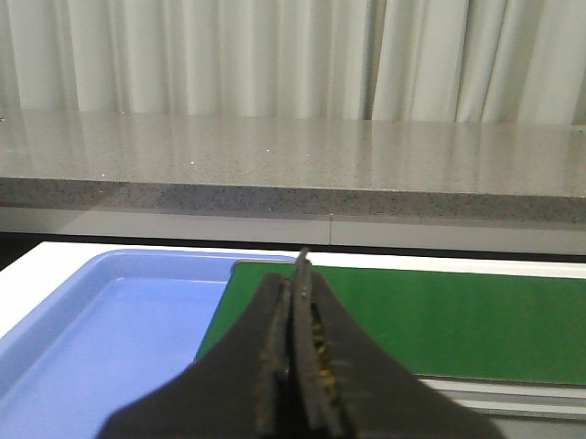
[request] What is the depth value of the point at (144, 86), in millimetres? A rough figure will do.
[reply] 1199 millimetres.
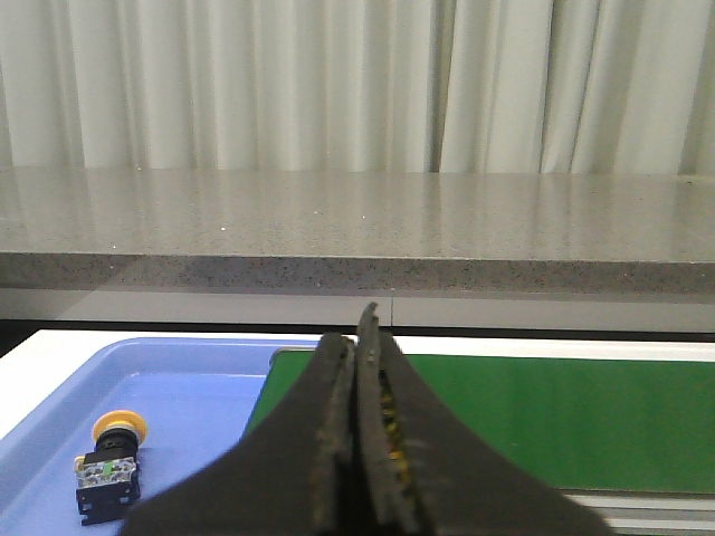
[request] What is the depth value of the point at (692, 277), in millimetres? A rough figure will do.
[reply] 598 millimetres.
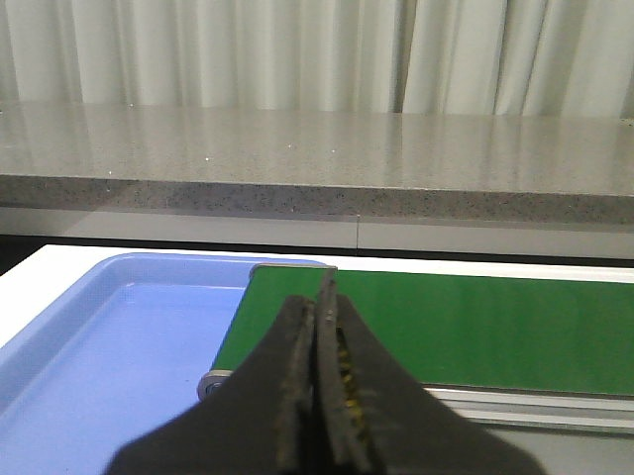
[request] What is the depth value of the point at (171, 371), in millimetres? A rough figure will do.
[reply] 409 millimetres.
